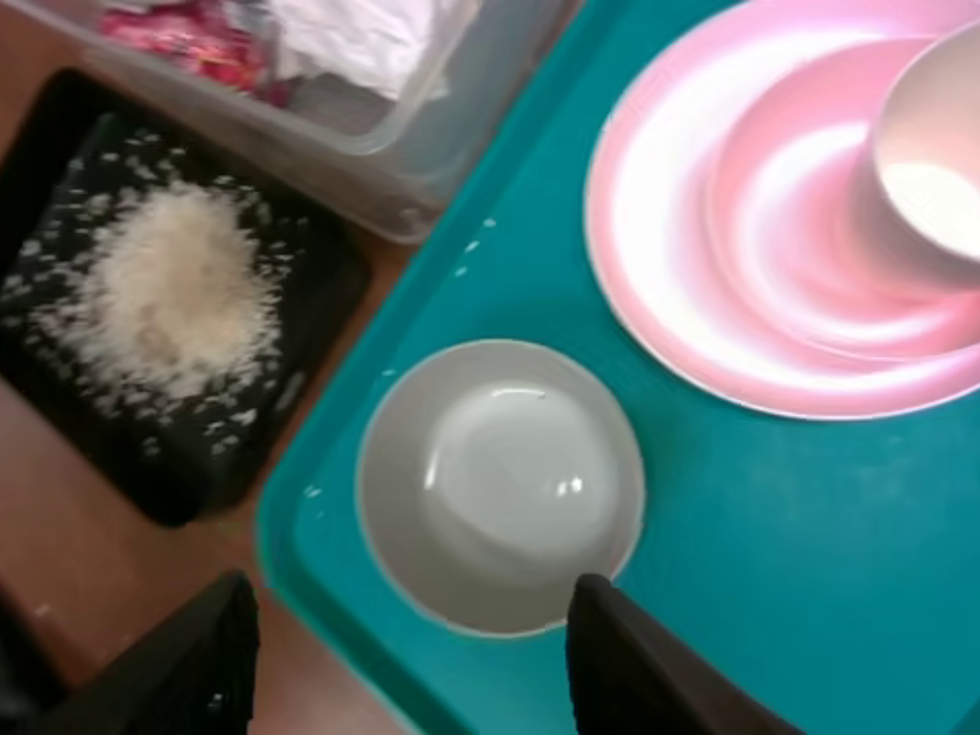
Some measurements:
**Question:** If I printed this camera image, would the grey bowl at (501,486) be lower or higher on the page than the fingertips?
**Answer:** Higher.

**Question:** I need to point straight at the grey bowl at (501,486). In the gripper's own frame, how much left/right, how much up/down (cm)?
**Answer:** Right 4.3cm; down 11.2cm.

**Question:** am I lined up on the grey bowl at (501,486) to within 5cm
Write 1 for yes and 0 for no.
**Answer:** 0

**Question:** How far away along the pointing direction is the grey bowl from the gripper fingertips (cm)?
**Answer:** 19.1cm.

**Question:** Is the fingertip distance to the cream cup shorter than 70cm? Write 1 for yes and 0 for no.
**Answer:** 1

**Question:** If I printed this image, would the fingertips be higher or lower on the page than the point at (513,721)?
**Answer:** Higher.

